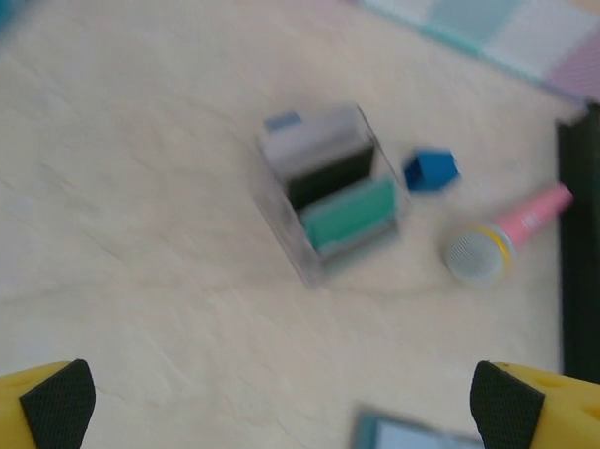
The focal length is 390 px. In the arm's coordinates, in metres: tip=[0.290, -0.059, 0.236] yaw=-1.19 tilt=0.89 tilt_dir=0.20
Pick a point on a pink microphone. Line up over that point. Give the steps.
Pink microphone: pixel (480, 256)
Going straight down, the gripper lands at: (219, 400)
Gap right in the image ≈ 0.211 m
Gap up in the image ≈ 0.112 m
Image right, in the arm's axes = (cos(yaw), sin(yaw)) = (cos(-1.19), sin(-1.19)) = (0.372, -0.928)
Image up, in the arm's axes = (-sin(yaw), cos(yaw)) = (0.928, 0.372)
Move = gap right × image right + gap up × image up = 0.211 × (0.372, -0.928) + 0.112 × (0.928, 0.372) = (0.182, -0.154) m
Target = tip + move = (0.290, -0.059) + (0.182, -0.154) = (0.472, -0.213) m
Length of the move = √(0.182² + (-0.154)²) = 0.238 m
Lined up before the move (within 0.02 m)? 0.238 ≥ 0.02, so no
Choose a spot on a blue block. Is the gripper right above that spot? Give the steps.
Blue block: pixel (430, 171)
Going straight down, the gripper lands at: (219, 400)
Gap right in the image ≈ 0.184 m
Gap up in the image ≈ 0.198 m
Image right, in the arm's axes = (cos(yaw), sin(yaw)) = (cos(-1.19), sin(-1.19)) = (0.372, -0.928)
Image up, in the arm's axes = (-sin(yaw), cos(yaw)) = (0.928, 0.372)
Move = gap right × image right + gap up × image up = 0.184 × (0.372, -0.928) + 0.198 × (0.928, 0.372) = (0.252, -0.097) m
Target = tip + move = (0.290, -0.059) + (0.252, -0.097) = (0.542, -0.156) m
Length of the move = √(0.252² + (-0.097)²) = 0.270 m
Lined up (within 0.02 m)? 0.270 ≥ 0.02, so no
